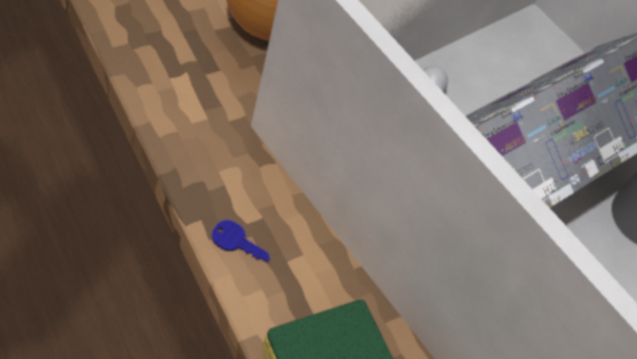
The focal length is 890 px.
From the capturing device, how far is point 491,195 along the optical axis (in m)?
0.460

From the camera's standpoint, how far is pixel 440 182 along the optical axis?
491 mm

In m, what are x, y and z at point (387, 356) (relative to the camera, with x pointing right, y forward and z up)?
(0.042, 0.544, -0.108)

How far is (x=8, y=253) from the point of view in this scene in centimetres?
151.3

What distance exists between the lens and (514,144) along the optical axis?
57.0cm

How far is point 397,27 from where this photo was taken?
0.649 metres

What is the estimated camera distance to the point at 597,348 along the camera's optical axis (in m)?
0.443

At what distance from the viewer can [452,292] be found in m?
0.527

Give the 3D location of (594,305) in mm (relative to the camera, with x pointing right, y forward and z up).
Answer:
(132, 432, -60)

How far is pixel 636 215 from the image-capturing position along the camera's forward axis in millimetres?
641

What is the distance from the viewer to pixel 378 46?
48.4cm
